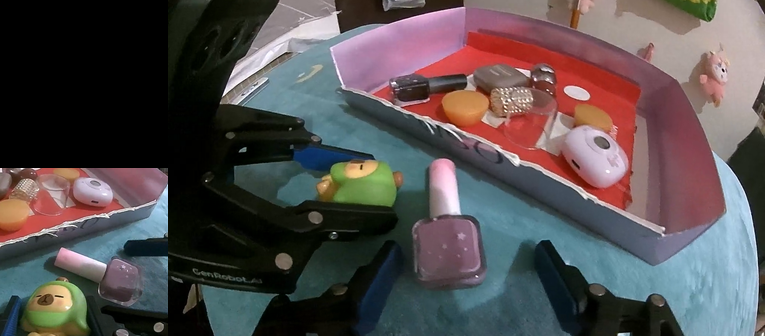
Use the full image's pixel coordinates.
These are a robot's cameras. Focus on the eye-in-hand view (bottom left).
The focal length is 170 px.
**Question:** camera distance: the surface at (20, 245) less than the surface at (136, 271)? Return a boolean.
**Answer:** true

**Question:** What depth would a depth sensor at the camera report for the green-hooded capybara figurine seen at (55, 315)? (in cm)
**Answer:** 8.8 centimetres

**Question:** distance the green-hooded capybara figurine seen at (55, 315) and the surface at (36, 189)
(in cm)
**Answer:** 14.7 centimetres

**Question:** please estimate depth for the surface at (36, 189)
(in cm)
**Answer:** 18.1 centimetres

